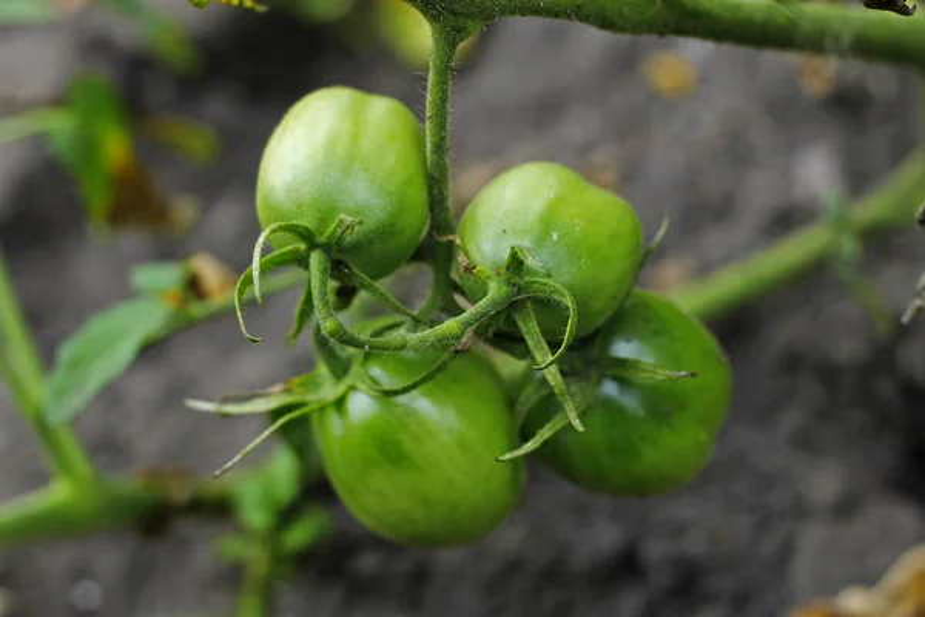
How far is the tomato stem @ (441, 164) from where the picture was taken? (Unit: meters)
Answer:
That's 0.327 meters.
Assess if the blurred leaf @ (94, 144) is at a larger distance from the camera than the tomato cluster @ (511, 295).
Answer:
Yes.
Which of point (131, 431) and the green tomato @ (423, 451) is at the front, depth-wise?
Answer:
The green tomato @ (423, 451), by the look of it.
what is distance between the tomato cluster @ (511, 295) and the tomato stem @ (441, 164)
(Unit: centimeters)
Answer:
About 3.5 centimeters.
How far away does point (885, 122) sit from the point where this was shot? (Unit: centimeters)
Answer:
I'd say 66.7 centimeters.
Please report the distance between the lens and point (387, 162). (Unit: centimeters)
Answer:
32.5 centimeters, roughly.
